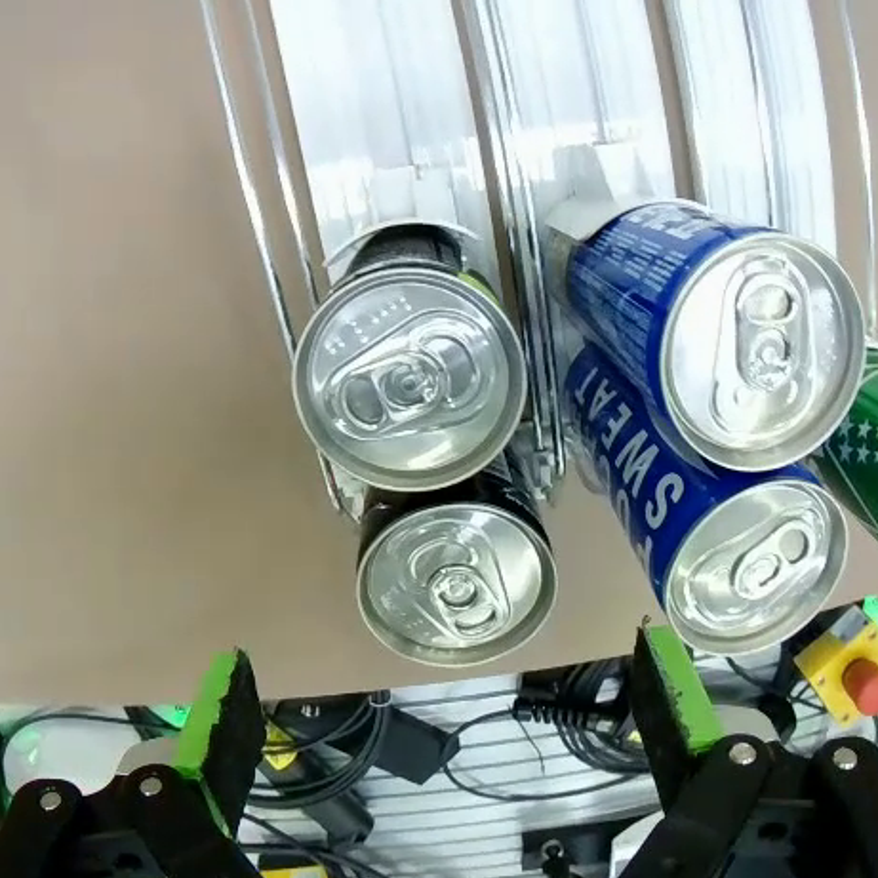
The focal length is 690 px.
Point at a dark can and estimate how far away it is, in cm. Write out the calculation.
Position in the image: (458, 572)
Edges: (358, 595), (549, 543)
Size in pixels = sqrt((549 - 358)**2 + (595 - 543)**2) = 198 px
Physical size ~ 5.1 cm
Depth = focal length * physical size / size in pixels = 690 * 5.1 / 198 = 17.8 cm
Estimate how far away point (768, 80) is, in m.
0.215
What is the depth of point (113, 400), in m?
0.289
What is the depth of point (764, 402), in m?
0.133
